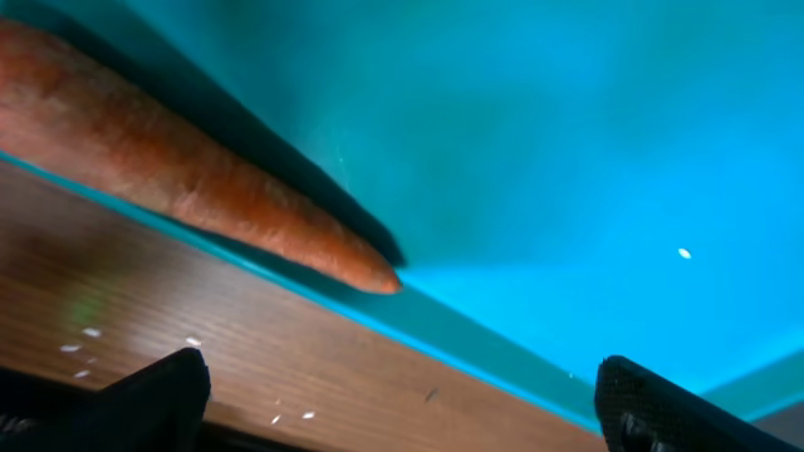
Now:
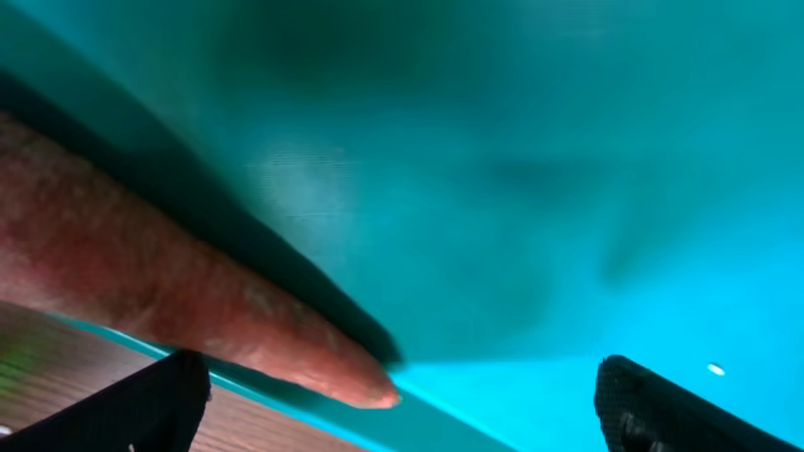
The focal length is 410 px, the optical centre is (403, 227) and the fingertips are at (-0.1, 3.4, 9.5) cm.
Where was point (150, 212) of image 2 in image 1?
[185, 123]
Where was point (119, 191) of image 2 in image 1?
[161, 106]
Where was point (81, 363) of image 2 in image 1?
[144, 270]
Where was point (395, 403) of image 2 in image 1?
[398, 290]
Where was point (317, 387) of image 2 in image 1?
[329, 269]
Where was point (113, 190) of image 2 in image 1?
[157, 105]
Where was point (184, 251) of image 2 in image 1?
[213, 151]
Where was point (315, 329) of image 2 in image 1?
[324, 219]
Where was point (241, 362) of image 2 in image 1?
[266, 244]
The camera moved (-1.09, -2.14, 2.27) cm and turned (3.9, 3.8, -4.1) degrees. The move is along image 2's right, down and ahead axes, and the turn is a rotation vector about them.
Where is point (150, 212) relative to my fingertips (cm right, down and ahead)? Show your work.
Match in image 1: (185, 123)
Lens distortion: small
With the camera's turn undone = (185, 123) rotated by (-3.9, -3.8, 4.1) degrees = (160, 132)
Shift in y = 132 - 212 = -80 px
Pixels from centre = 132 - 227 = -95 px
Depth = (focal length · move down - pixels from centre · move ahead) / shift = (410 · (-2.14) - (-95) · 2.27) / (-80) = (-877.4 - (-215.65)) / (-80) = -661.75 / (-80) = 8.3 cm
Right of the camera = (x - centre x) · depth / focal length = (150 - 403) · 8.3 / 410 = -5.1 cm
Down from the camera = (y - centre y) · depth / focal length = (212 - 227) · 8.3 / 410 = -0.3 cm
Offset = (right, down, depth) - fingertips = (-5.1, -0.3, 8.3) - (-0.1, 3.4, 9.5) = (-5.0, -3.7, -1.2) cm
If I closed now, would that point be between the fingertips? no
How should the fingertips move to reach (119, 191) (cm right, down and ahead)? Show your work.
Match in image 1: (161, 106)
Lens distortion: small
With the camera's turn undone = (161, 106) rotated by (-3.9, -3.8, 4.1) degrees = (137, 113)
Shift in y = 113 - 191 = -78 px
Pixels from centre = 113 - 227 = -114 px
Depth = (focal length · move down - pixels from centre · move ahead) / shift = (410 · (-2.14) - (-114) · 2.27) / (-78) = (-877.4 - (-258.78)) / (-78) = -618.62 / (-78) = 7.9 cm
Right of the camera = (x - centre x) · depth / focal length = (119 - 403) · 7.9 / 410 = -5.5 cm
Down from the camera = (y - centre y) · depth / focal length = (191 - 227) · 7.9 / 410 = -0.7 cm
Offset = (right, down, depth) - fingertips = (-5.5, -0.7, 7.9) - (-0.1, 3.4, 9.5) = (-5.4, -4.1, -1.6) cm
If I closed now, would that point be between the fingertips? no
